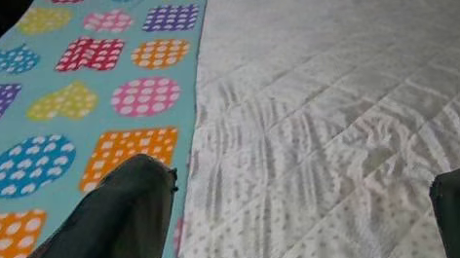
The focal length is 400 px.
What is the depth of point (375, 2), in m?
1.04
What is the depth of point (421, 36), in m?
0.90
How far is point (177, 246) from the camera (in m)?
0.50
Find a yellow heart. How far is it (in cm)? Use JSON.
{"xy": [72, 102], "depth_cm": 74.1}
